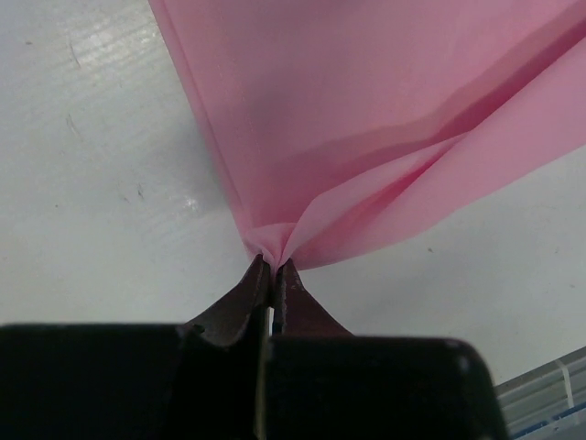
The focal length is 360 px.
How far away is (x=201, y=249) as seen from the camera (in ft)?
0.617

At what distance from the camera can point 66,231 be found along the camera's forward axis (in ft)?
0.560

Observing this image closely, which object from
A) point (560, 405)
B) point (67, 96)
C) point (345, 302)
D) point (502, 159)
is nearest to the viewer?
point (67, 96)

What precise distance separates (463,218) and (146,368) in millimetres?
210

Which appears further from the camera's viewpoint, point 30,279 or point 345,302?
point 345,302

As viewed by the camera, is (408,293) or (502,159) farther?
(408,293)

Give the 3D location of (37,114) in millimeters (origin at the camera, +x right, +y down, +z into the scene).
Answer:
(-105, -45, 146)

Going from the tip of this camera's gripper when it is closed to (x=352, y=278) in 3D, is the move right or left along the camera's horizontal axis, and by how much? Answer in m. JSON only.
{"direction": "right", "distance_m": 0.042}

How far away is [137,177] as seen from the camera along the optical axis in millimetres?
165

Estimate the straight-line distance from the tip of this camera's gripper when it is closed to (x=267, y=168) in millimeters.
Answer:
50

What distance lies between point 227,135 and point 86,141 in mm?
61

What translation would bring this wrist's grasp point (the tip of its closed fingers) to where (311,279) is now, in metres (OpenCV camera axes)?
(0.018, 0.015, 0.060)

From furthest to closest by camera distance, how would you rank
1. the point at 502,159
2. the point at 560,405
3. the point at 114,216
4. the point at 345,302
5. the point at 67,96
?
1. the point at 560,405
2. the point at 345,302
3. the point at 502,159
4. the point at 114,216
5. the point at 67,96

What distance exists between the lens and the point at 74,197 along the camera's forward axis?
164mm

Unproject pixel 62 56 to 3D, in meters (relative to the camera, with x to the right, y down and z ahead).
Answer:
(-0.090, -0.065, 0.139)

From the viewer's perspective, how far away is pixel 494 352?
271 mm

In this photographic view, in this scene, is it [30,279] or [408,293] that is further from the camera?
[408,293]

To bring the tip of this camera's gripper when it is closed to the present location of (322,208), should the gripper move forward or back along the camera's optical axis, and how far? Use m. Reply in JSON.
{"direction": "forward", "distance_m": 0.037}

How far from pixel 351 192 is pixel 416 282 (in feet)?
0.266

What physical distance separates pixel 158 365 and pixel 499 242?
0.777 ft

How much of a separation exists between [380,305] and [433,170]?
3.62 inches

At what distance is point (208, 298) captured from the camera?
20.3cm

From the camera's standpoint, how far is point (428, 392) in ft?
0.100

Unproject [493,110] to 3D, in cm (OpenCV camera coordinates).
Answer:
(10.0, -5.6, 17.7)

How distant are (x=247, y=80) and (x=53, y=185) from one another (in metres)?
0.099

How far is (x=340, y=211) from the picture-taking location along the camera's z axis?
0.190 metres

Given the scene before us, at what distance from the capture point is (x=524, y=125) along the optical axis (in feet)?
0.602
